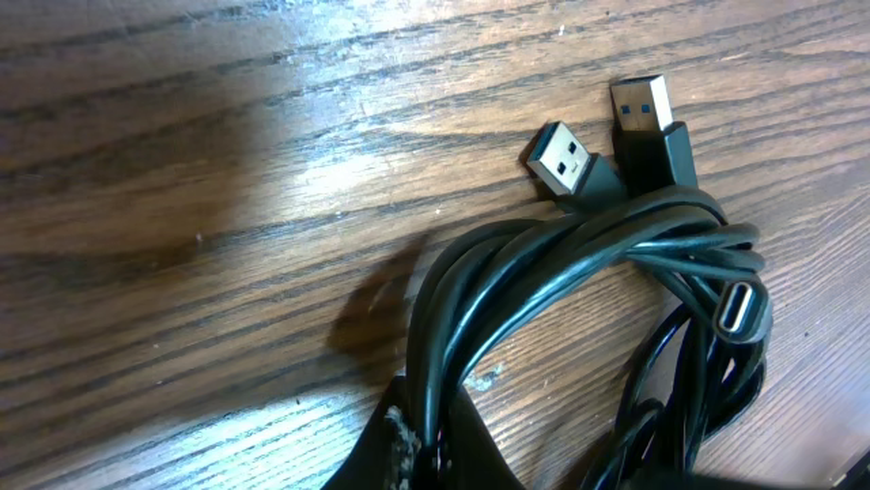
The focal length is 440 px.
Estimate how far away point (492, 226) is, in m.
0.10
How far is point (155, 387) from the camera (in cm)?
7.9
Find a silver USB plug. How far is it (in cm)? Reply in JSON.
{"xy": [560, 155], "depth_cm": 10.3}
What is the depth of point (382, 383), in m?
0.10
